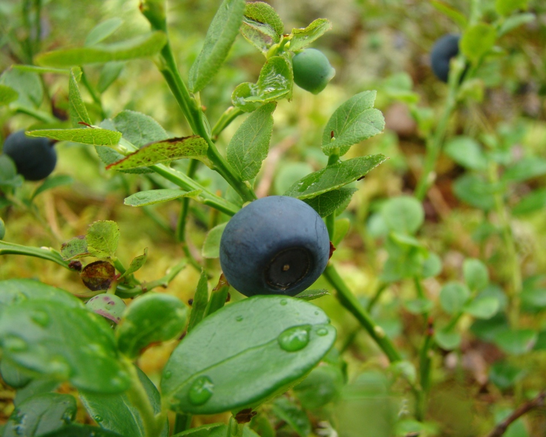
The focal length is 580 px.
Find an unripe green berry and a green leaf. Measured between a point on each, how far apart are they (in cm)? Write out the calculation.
Unripe green berry: pixel (312, 70), depth ≈ 5.7 cm
Green leaf: pixel (245, 355), depth ≈ 4.4 cm
Gap in the image plane ≈ 2.6 cm
Depth gap = 5.7 − 4.4 = 1.3 cm
Straight-line distance = √(gap in the image plane² + depth gap²) = √(2.6² + 1.3²) = 2.9 cm
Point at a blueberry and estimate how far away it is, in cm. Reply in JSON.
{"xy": [274, 247], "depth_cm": 4.7}
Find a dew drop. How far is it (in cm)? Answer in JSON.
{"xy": [294, 338], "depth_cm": 4.4}
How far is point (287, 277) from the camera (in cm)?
5.2
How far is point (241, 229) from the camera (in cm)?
4.8
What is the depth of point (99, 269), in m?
0.06
